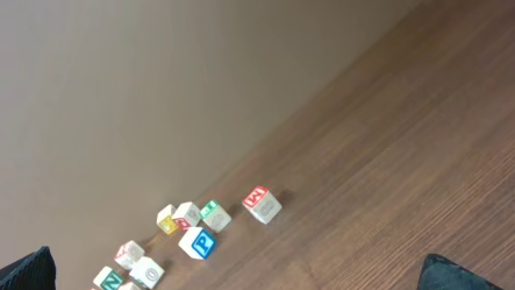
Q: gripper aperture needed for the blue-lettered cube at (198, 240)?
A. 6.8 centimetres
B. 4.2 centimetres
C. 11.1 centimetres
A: B. 4.2 centimetres
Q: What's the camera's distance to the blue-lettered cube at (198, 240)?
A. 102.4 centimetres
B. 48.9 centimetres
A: B. 48.9 centimetres
